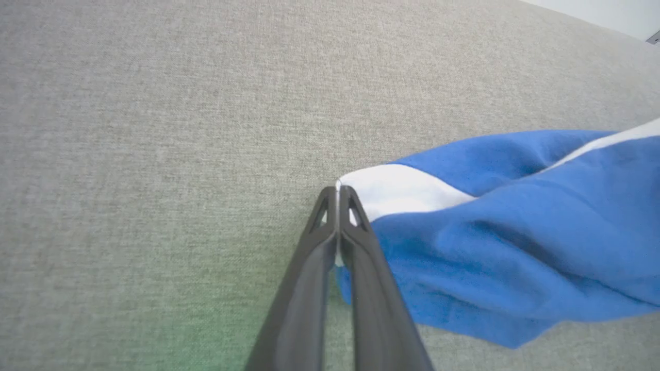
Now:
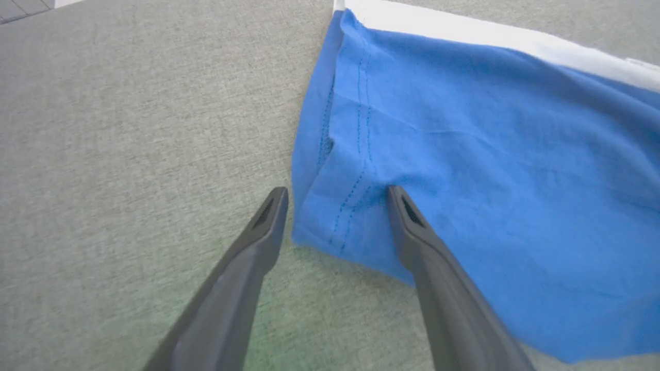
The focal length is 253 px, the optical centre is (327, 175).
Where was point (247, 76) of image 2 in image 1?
[398, 25]
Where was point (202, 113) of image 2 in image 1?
[364, 32]
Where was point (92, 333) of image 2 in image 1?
[256, 130]
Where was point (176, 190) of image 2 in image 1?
[339, 68]
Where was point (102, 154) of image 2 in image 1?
[287, 27]
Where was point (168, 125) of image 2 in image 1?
[339, 30]
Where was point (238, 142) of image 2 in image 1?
[387, 58]
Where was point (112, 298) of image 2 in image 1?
[278, 113]
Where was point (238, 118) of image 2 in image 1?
[390, 45]
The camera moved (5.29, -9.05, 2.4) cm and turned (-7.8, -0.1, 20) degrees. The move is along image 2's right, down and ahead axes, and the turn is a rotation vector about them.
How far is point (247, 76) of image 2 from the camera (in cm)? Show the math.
Match in image 1: (398, 25)
Lens distortion: small
Corrected for the turn = (398, 25) rotated by (7.8, 0.1, -20) degrees = (338, -43)
Shift in y = -43 − 76 = -119 px
Pixels from centre = -43 − 175 = -218 px
Depth = (focal length × move down − pixels from centre × move ahead) / shift = (253 × (-9.05) − (-218) × 2.4) / (-119) = (-2289.65 − (-523.2)) / (-119) = -1766.45 / (-119) = 14.8 cm
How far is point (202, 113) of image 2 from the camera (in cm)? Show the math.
Match in image 1: (364, 32)
Lens distortion: small
Corrected for the turn = (364, 32) rotated by (7.8, 0.1, -20) degrees = (306, -22)
Shift in y = -22 − 113 = -135 px
Pixels from centre = -22 − 175 = -197 px
Depth = (focal length × move down − pixels from centre × move ahead) / shift = (253 × (-9.05) − (-197) × 2.4) / (-135) = (-2289.65 − (-472.8)) / (-135) = -1816.85 / (-135) = 13.5 cm
